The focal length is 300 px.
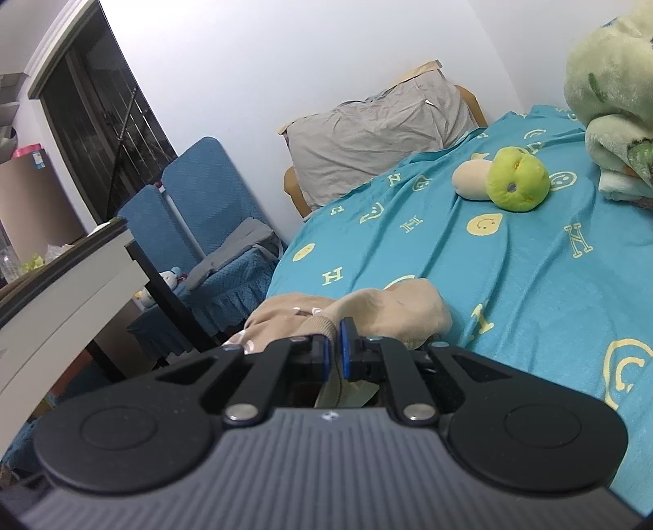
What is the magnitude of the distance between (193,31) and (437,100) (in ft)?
3.704

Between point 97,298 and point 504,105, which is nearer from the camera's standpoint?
point 97,298

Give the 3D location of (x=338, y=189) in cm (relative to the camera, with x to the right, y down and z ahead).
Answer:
(2.3, -21.7, 102.7)

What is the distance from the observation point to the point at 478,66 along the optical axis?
38.77 inches

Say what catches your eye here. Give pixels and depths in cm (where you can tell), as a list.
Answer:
- big soft toy (612, 82)
- desk (78, 294): 49.9 cm
- small green toy (516, 184): 41.0 cm

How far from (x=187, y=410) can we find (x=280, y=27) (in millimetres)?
1377

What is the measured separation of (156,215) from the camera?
1349 mm

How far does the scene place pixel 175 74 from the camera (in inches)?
43.68

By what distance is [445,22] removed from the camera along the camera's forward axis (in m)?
0.922

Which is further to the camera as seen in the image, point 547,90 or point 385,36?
point 385,36

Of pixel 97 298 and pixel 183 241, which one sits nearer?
pixel 97 298

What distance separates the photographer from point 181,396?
58 mm

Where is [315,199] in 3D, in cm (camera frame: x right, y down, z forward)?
(-5.8, -19.3, 108.3)

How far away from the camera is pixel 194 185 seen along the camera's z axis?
1.288 m

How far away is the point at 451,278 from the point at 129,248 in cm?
78.3

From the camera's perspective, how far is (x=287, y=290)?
25.14 inches

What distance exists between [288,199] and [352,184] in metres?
0.411

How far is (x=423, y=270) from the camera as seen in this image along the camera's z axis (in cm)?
41.0
